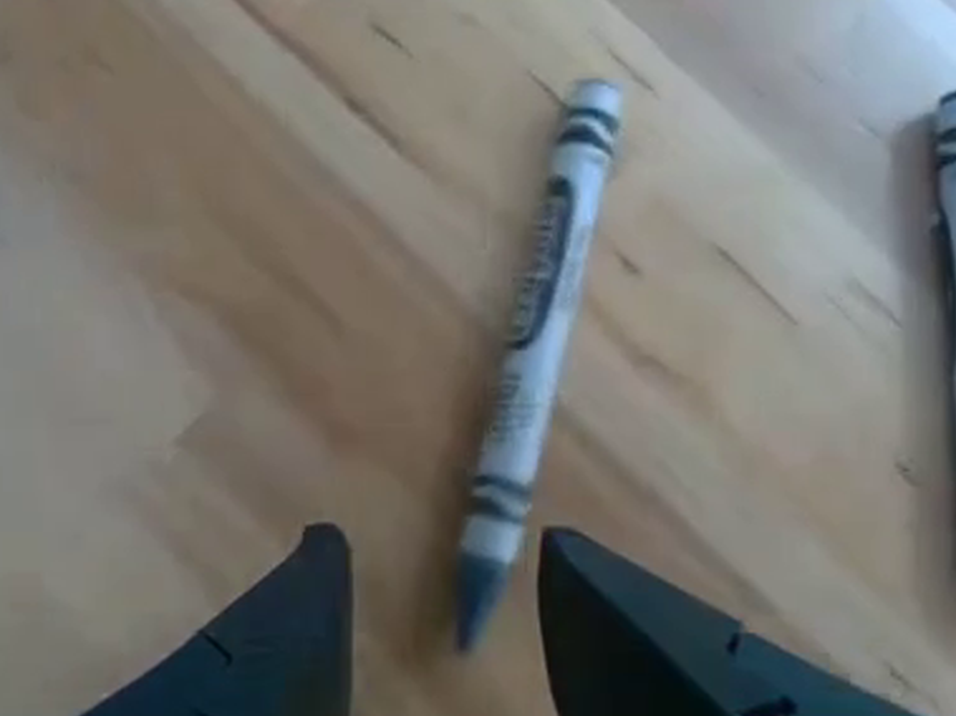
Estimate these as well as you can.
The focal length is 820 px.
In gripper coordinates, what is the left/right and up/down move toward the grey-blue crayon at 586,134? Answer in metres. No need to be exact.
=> The gripper should go 0.02 metres right and 0.05 metres up.
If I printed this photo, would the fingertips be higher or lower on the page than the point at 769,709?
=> In the photo, the fingertips appear higher than the point at 769,709.
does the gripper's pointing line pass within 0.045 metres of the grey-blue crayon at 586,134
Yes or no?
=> no
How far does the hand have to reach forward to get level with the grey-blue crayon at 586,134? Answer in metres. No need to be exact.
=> 0.04 metres more.
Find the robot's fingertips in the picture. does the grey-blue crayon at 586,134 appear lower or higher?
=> The grey-blue crayon at 586,134 is higher in the picture.
